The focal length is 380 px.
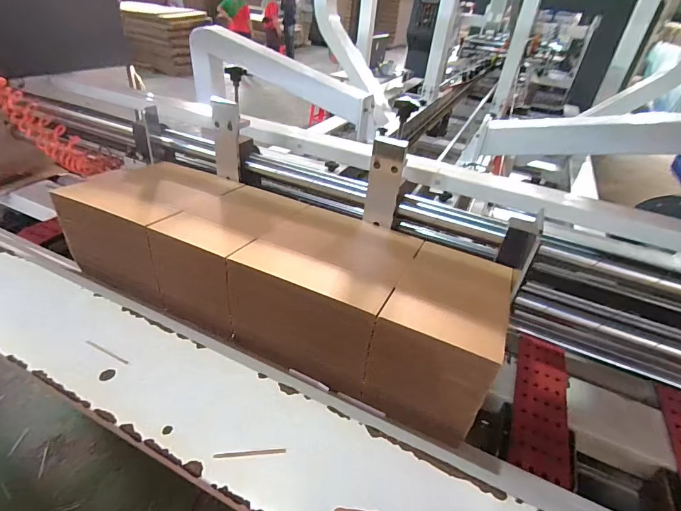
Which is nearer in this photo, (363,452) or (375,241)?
(363,452)

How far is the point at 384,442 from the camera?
62.0cm

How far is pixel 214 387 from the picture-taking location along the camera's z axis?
0.672 metres

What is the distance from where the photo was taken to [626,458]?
33.11 inches

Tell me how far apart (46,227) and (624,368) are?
1909mm

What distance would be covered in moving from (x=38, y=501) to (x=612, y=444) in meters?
1.687

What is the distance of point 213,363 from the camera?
0.714 m

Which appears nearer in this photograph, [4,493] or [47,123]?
[4,493]

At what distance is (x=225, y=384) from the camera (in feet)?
2.227

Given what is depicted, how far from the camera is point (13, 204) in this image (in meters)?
1.530

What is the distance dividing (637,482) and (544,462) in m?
0.312

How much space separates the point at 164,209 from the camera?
0.910 m

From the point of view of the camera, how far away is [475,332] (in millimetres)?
679

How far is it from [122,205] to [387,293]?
2.168 feet

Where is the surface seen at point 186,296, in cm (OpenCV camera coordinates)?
(-35.9, 9.6, 88.3)

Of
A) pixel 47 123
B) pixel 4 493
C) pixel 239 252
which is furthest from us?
pixel 47 123

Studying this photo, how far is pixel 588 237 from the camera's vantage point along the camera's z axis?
2079mm

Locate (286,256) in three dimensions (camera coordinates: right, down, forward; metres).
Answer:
(-0.113, 0.003, 0.786)

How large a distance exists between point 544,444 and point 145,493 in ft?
4.105

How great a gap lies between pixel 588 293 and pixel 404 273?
73.7 centimetres

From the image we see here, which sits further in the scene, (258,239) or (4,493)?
(4,493)

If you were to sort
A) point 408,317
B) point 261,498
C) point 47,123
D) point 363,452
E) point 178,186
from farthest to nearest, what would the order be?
point 47,123, point 178,186, point 408,317, point 363,452, point 261,498

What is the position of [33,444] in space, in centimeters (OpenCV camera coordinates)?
(-111.4, 68.6, 135.3)
